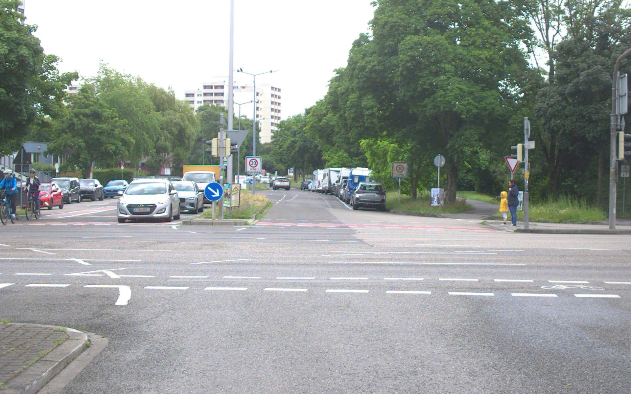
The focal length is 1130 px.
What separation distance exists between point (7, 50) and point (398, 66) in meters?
22.7

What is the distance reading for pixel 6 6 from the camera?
4151cm

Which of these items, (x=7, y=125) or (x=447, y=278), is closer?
(x=447, y=278)

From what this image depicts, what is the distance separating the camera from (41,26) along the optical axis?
42.5m

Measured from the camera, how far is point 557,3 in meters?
54.2

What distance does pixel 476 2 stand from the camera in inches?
2219

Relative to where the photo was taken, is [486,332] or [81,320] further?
[81,320]

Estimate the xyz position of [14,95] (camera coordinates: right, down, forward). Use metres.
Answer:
(-10.81, -3.50, 40.78)

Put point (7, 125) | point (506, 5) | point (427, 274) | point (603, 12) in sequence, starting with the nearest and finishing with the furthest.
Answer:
point (427, 274) → point (7, 125) → point (603, 12) → point (506, 5)

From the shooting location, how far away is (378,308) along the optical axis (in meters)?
11.5

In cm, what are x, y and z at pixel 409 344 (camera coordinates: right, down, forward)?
(80, 124, 930)

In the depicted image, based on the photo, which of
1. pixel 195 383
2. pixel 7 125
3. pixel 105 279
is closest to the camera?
pixel 195 383

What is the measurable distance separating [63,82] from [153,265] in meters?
28.3

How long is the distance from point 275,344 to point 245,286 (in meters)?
4.29

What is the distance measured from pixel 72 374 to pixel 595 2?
170 ft

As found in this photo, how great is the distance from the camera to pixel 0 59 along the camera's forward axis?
44928 millimetres

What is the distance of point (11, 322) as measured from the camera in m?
10.5

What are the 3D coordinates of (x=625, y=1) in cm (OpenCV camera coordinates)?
(1520, -927, 5490)

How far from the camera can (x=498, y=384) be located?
7750 mm

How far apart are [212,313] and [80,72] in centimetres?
3584

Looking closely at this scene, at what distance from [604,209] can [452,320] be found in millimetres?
37855

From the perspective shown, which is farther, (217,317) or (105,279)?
(105,279)

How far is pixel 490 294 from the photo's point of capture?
42.7 feet
